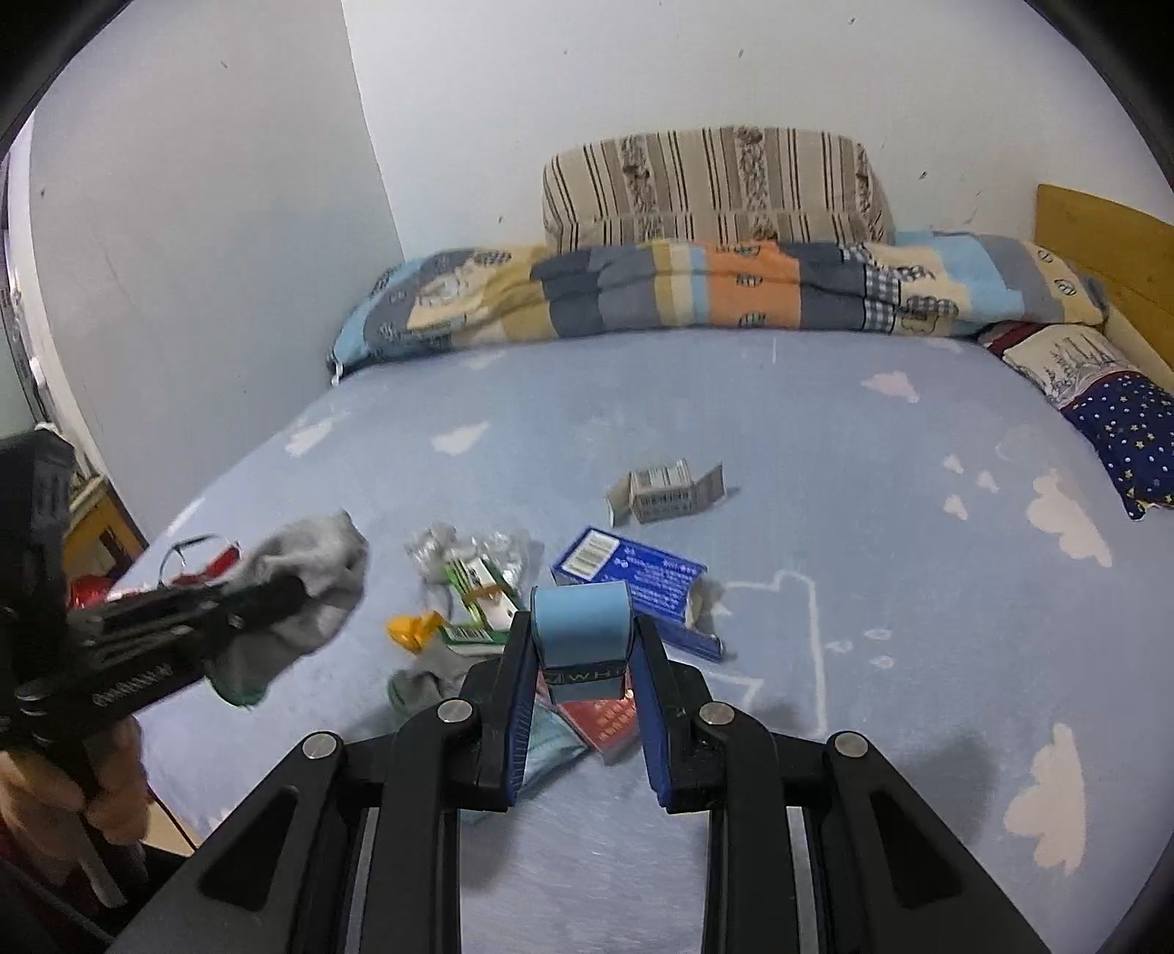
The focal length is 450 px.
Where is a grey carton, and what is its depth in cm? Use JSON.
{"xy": [664, 492], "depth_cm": 34.0}
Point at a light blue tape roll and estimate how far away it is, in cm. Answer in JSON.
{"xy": [582, 630], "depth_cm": 11.9}
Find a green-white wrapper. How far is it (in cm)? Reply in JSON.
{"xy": [480, 594], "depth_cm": 31.3}
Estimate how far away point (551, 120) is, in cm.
83.4
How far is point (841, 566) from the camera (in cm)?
28.7
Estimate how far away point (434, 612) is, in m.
0.295
